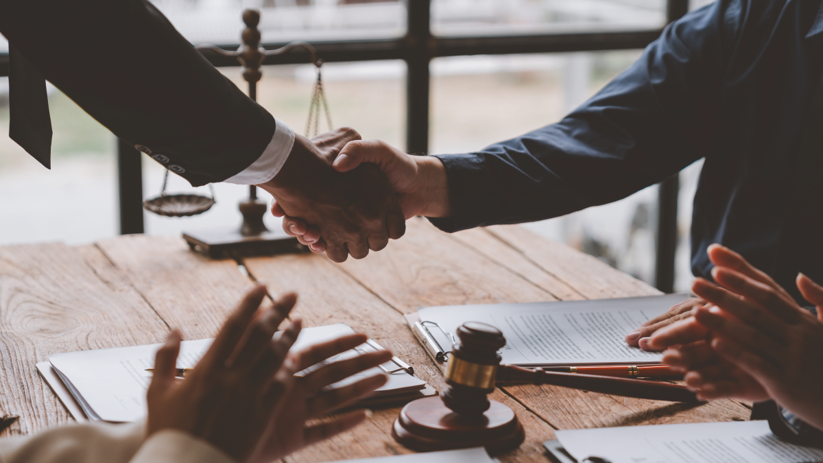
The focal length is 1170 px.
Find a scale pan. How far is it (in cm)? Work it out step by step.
Pixel: (178, 204)
Opposite edges: (143, 206), (214, 203)
Size in the image = sqrt((214 - 143)^2 + (206 - 203)^2) = 71 px
Physical size: about 8.8 cm
Distance from the camera = focal length * physical size / size in the image = 1170 * 8.8 / 71 = 145.0 cm
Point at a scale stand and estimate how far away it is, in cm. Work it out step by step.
Pixel: (249, 208)
Opposite edges: (242, 254), (259, 12)
Size in the image = sqrt((259 - 242)^2 + (254 - 12)^2) = 243 px
Physical size: about 30.3 cm
Distance from the camera = focal length * physical size / size in the image = 1170 * 30.3 / 243 = 145.9 cm
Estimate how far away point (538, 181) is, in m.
1.29
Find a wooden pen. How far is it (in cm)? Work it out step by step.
Pixel: (622, 370)
Opposite edges: (543, 368), (682, 373)
Size in the image = sqrt((682 - 543)^2 + (373 - 368)^2) = 139 px
Physical size: about 12.0 cm
Distance from the camera = focal length * physical size / size in the image = 1170 * 12.0 / 139 = 101.0 cm
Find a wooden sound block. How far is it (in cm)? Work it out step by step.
Pixel: (456, 426)
Opposite edges: (395, 423), (525, 435)
Size in the image = sqrt((525 - 395)^2 + (435 - 423)^2) = 131 px
Physical size: about 10.1 cm
Distance from the camera = focal length * physical size / size in the image = 1170 * 10.1 / 131 = 90.2 cm
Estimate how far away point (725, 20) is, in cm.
132.6
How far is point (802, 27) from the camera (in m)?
1.25
